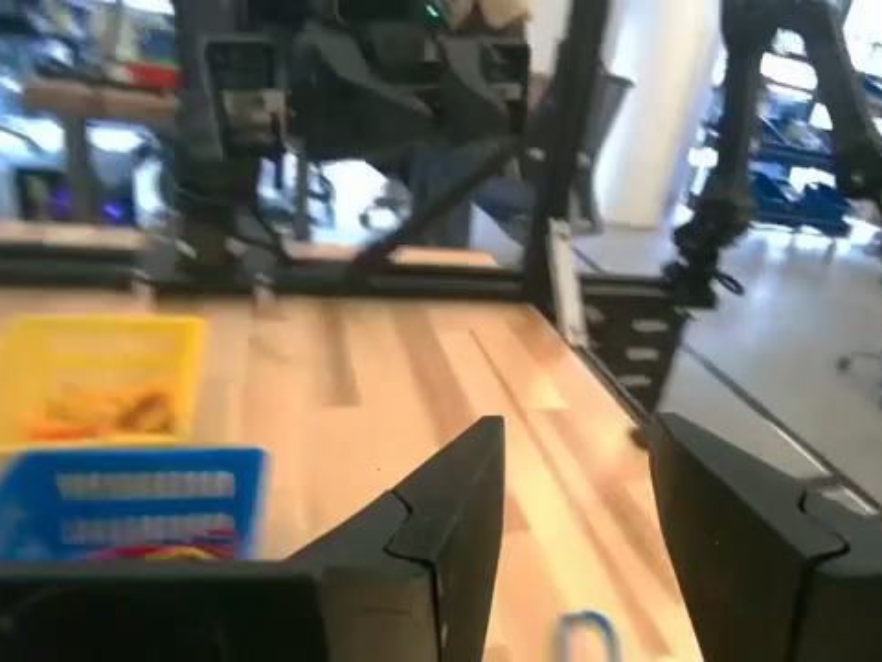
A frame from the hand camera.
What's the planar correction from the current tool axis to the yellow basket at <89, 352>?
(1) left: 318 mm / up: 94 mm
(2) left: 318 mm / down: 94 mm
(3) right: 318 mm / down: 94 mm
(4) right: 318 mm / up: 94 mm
(2)
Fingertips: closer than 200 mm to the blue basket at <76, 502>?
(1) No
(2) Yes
(1)
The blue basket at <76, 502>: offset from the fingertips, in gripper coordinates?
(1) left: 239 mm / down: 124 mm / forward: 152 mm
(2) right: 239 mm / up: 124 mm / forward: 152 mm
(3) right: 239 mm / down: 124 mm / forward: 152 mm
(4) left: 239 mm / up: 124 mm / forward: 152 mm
(1)
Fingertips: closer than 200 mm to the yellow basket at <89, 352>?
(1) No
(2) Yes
(1)
